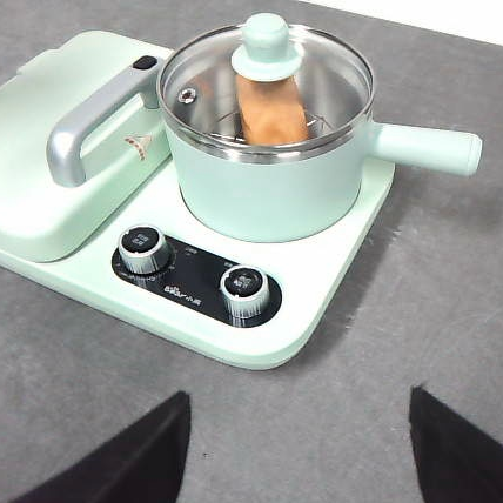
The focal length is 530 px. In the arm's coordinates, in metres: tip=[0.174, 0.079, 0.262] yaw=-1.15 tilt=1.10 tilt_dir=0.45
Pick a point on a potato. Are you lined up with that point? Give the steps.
Potato: at (272, 112)
Spot straight below the gripper: below the picture
Offset right in the picture ~ -0.026 m
Offset up in the picture ~ 0.284 m
Picture right, in the arm's axes = (cos(yaw), sin(yaw)) = (cos(-1.15), sin(-1.15)) = (0.408, -0.913)
Picture up, in the arm's axes = (-sin(yaw), cos(yaw)) = (0.913, 0.408)
Move = offset right * picture right + offset up * picture up = -0.026 * (0.408, -0.913) + 0.284 * (0.913, 0.408) = (0.249, 0.140) m
Goal = tip + move = (0.174, 0.079) + (0.249, 0.140) = (0.423, 0.219) m
Distance to move = sqrt(0.249**2 + 0.140**2) = 0.286 m
Lined up (within 0.02 m)? 0.286 >= 0.02, so no
